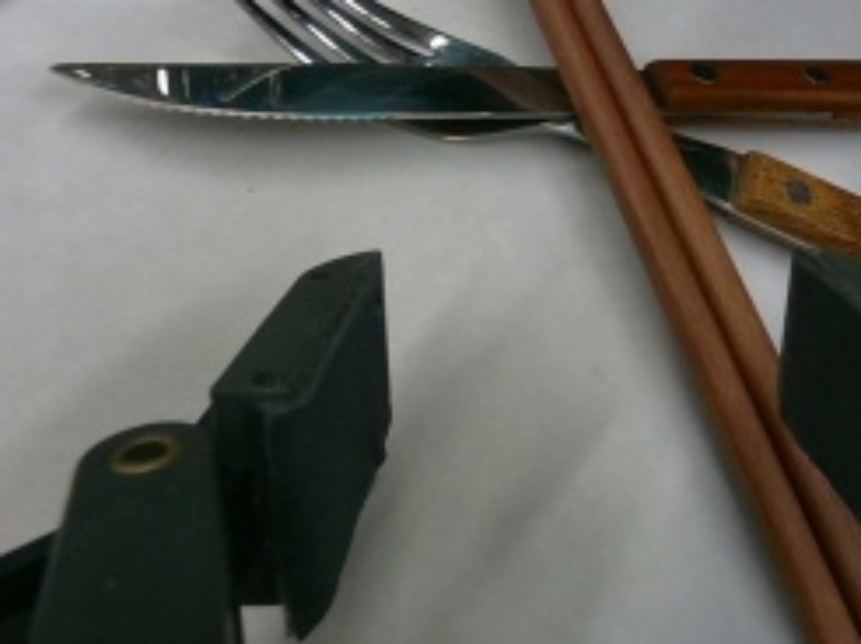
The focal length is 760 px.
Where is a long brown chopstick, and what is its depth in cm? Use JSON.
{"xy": [855, 628], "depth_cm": 10.3}
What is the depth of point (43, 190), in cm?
12.5
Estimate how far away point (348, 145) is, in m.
0.141
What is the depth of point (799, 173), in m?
0.147
